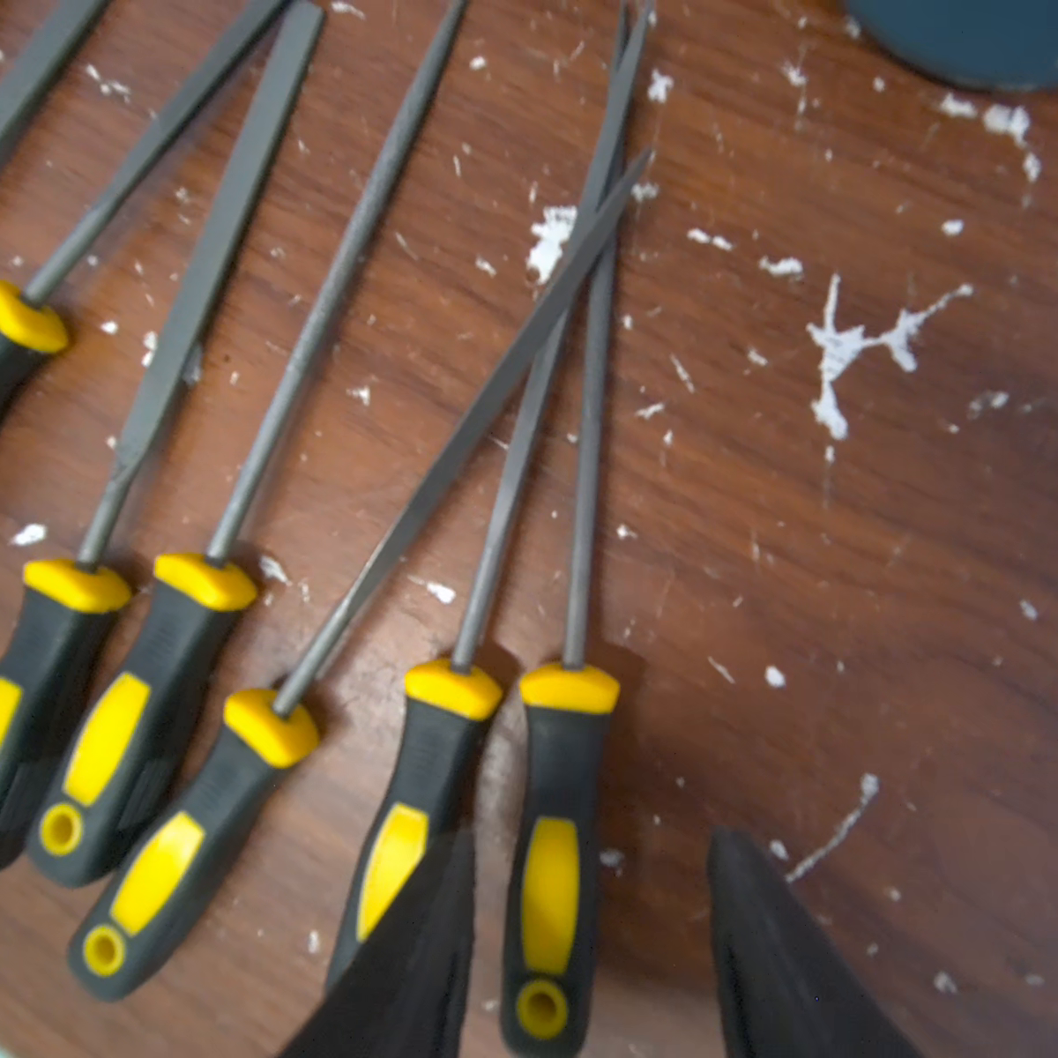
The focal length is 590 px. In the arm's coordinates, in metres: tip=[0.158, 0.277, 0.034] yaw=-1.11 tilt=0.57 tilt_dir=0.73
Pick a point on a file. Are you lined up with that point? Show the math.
File: at (555, 823)
Spot straight below the gripper: (589, 858)
Offset right in the picture ≈ -0.006 m
Offset up in the picture ≈ 0.005 m
Picture right, in the arm's axes = (cos(yaw), sin(yaw)) = (cos(-1.11), sin(-1.11)) = (0.445, -0.896)
Picture up, in the arm's axes = (-sin(yaw), cos(yaw)) = (0.896, 0.445)
Move = offset right × picture right + offset up × picture up = -0.006 × (0.445, -0.896) + 0.005 × (0.896, 0.445) = (0.002, 0.008) m
Goal = tip + move = (0.158, 0.277) + (0.002, 0.008) = (0.160, 0.285) m
Length of the move = √(0.002² + 0.008²) = 0.008 m
Lined up (within 0.02 m)? 0.008 < 0.02, so yes
